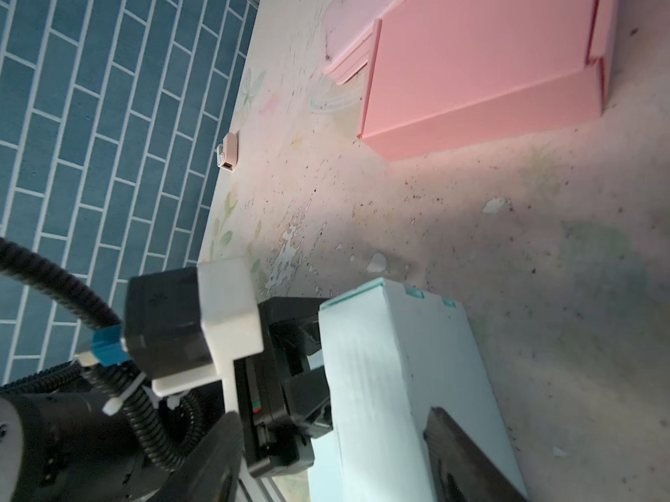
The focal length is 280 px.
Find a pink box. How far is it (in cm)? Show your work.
Location: (483, 70)
Endpoints: (367, 80), (609, 80)
Size in the image = 609 - 367 = 242 px
Actual size: about 15.7 cm
Depth = focal length * actual size / size in the image = 280 * 15.7 / 242 = 18.2 cm
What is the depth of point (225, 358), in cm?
11.1
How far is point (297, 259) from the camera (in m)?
0.349
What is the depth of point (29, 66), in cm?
46.4
